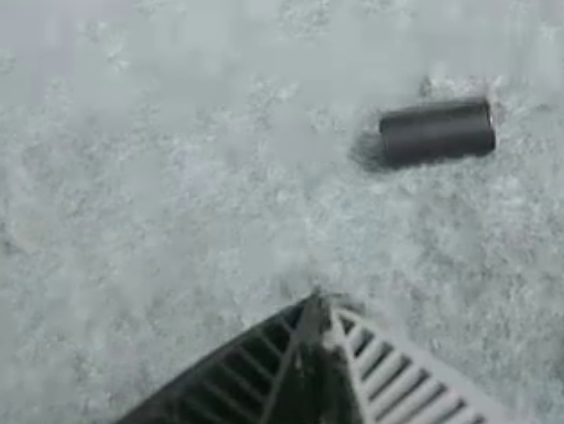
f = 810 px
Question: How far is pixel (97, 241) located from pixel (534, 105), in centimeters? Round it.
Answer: ~15 cm

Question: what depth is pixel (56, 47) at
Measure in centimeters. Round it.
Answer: ~34 cm

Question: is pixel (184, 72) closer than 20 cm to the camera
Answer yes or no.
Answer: no

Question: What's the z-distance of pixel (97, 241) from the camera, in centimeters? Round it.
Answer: ~26 cm

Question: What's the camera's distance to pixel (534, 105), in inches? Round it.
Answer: ~10 in

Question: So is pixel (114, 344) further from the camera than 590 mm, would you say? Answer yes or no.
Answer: no

